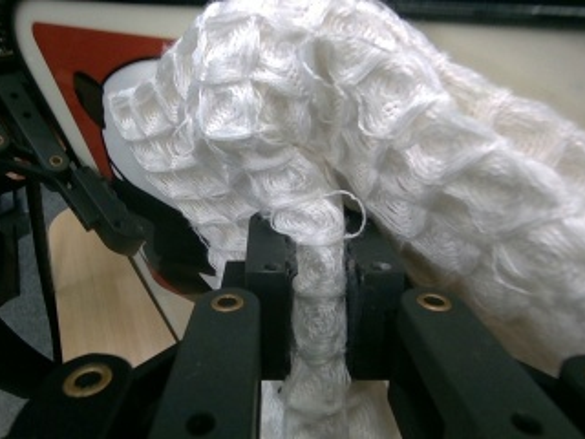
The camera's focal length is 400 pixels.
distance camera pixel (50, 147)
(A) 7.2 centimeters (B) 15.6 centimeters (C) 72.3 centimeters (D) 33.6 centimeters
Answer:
B
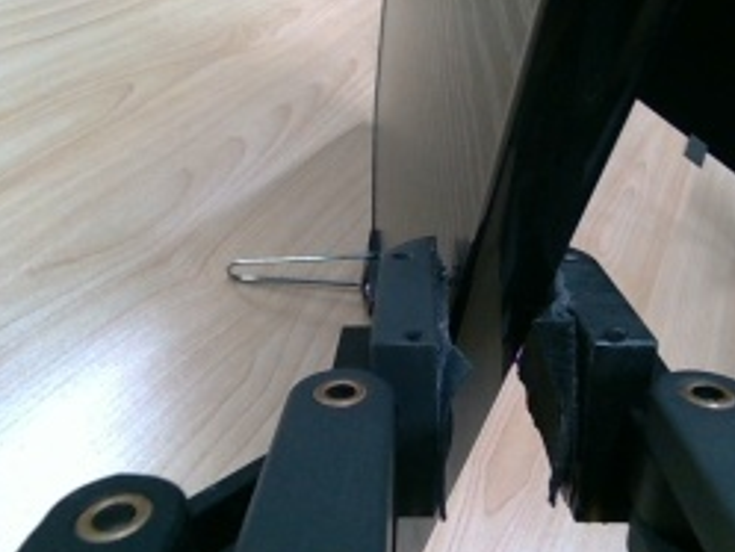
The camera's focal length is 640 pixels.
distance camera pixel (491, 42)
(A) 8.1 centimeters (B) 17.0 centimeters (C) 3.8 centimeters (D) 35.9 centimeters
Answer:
A
